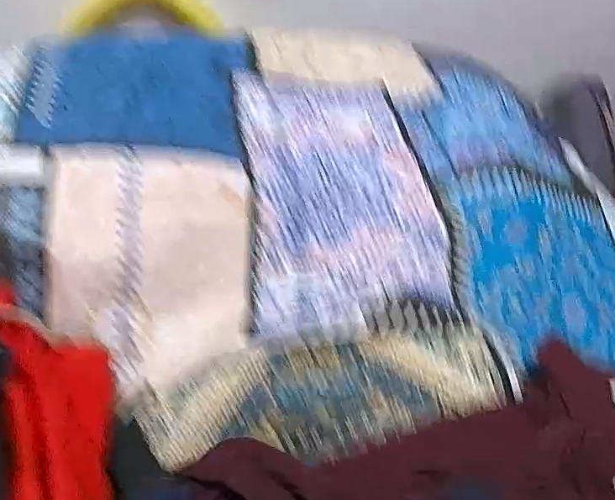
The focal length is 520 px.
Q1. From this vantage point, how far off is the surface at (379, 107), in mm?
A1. Estimated at 539 millimetres.

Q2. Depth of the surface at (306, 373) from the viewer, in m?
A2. Roughly 0.301 metres from the viewpoint.

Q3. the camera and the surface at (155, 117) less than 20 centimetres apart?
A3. No.

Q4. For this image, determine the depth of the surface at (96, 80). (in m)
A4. Depth: 0.420 metres.

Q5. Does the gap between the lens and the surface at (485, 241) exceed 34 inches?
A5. No.

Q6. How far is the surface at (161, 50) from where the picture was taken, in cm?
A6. About 47.9 centimetres.

